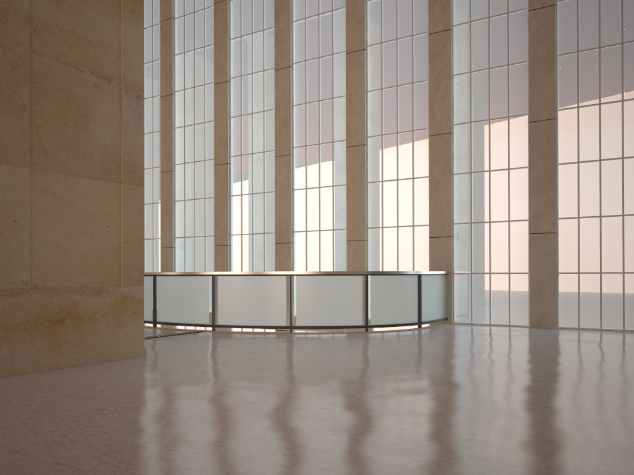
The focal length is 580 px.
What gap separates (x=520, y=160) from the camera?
733 inches

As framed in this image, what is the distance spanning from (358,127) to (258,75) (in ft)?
18.2

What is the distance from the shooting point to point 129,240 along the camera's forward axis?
38.8 ft

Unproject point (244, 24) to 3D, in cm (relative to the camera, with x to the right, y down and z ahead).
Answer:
(-307, -896, 2508)

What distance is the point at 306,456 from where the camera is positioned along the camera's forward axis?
522 centimetres

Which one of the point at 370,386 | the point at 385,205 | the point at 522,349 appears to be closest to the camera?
the point at 370,386

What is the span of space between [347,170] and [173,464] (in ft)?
57.6

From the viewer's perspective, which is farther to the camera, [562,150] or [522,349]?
[562,150]

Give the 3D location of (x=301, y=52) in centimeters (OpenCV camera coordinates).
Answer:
(-59, -728, 2342)

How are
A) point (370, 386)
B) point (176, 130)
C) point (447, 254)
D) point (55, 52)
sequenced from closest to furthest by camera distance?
1. point (370, 386)
2. point (55, 52)
3. point (447, 254)
4. point (176, 130)

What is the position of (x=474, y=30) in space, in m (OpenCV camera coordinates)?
(5.23, -6.87, 19.69)

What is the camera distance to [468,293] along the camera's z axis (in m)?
19.2

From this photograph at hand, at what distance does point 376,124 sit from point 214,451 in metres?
17.5

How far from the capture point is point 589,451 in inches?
211

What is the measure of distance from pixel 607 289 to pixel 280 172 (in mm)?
12634

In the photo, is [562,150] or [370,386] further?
[562,150]

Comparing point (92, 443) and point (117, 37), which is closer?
point (92, 443)

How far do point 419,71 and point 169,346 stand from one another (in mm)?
13098

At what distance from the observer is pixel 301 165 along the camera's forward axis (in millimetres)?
23131

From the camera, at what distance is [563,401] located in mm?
7456

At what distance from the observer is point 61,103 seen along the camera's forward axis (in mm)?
10730

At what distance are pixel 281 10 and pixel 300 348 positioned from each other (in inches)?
627

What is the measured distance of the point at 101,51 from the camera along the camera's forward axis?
1154 centimetres
